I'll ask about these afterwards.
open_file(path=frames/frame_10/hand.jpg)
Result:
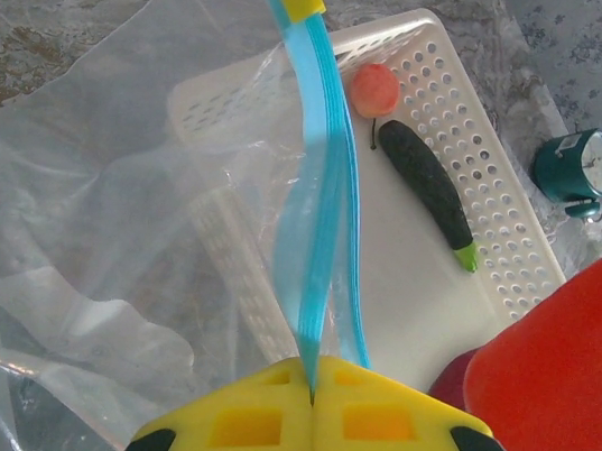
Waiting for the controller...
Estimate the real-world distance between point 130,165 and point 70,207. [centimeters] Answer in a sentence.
Measured in 3D, the distance from point 130,165 to point 70,207 is 4.7 cm.
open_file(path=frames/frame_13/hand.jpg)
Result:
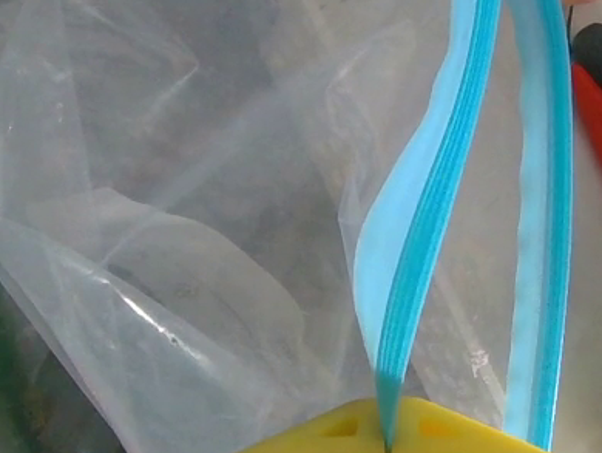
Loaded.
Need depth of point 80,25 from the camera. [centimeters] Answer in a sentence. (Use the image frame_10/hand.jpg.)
Point 80,25 sits 30.0 cm from the camera.
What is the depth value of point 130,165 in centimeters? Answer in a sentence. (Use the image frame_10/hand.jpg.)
The distance between the camera and point 130,165 comes out to 30.0 cm.
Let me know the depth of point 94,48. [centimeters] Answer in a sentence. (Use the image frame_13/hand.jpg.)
The distance from the camera to point 94,48 is 27.1 cm.
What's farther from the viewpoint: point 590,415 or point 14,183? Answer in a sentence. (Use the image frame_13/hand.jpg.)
Comparing point 590,415 with point 14,183, the object at greater depth is point 590,415.
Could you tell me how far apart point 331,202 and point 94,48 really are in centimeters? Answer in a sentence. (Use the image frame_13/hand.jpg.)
Measured point to point, point 331,202 and point 94,48 are 12.6 cm apart.
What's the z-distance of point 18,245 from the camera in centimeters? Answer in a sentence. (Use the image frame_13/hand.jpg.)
The camera sees point 18,245 at a depth of 25.9 cm.
